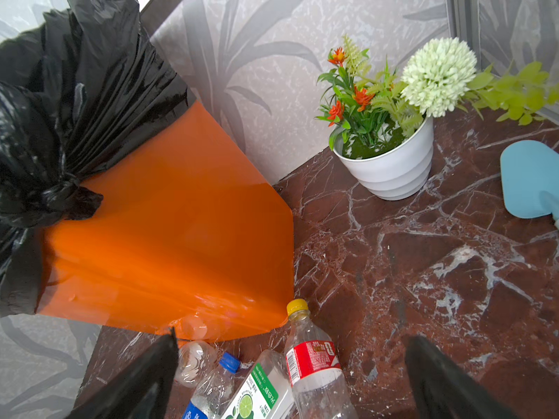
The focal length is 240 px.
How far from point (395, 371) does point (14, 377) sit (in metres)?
0.92

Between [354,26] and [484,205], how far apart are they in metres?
0.35

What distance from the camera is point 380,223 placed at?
0.36m

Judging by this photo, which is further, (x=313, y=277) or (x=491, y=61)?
(x=491, y=61)

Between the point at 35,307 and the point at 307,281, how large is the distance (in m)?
0.32

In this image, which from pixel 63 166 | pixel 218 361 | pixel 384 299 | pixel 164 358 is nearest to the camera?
pixel 164 358

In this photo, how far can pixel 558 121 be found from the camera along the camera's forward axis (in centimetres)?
28.2

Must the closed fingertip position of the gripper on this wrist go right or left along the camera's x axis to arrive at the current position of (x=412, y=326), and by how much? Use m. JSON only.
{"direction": "right", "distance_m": 0.153}

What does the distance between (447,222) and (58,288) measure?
1.422ft

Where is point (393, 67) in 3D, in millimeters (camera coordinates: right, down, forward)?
(229, -265, 462)

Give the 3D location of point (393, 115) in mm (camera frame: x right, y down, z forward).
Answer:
(136, -104, 275)

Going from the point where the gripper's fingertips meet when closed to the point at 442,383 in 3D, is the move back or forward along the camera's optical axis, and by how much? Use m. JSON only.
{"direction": "back", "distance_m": 0.026}

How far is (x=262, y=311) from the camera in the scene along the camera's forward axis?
32.9 centimetres

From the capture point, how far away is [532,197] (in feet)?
0.84

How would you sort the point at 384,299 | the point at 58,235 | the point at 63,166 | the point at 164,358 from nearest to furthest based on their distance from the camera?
the point at 164,358
the point at 63,166
the point at 58,235
the point at 384,299

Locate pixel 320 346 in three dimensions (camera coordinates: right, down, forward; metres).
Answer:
(0.049, 0.152, 0.276)

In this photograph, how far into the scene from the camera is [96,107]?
0.618 ft

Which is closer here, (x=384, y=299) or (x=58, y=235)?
(x=58, y=235)

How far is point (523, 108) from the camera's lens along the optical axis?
0.698 feet

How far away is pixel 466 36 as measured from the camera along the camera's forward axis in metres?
0.41

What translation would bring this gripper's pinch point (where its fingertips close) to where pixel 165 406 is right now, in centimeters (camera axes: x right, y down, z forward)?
(-4.4, 1.5, -0.8)

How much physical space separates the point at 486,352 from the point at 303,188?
0.37m

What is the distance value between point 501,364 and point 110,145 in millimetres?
389

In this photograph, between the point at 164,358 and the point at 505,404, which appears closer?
the point at 164,358

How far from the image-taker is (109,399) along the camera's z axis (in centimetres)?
6.5

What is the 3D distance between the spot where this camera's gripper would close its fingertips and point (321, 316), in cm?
27.2

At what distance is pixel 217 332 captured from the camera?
15.03 inches
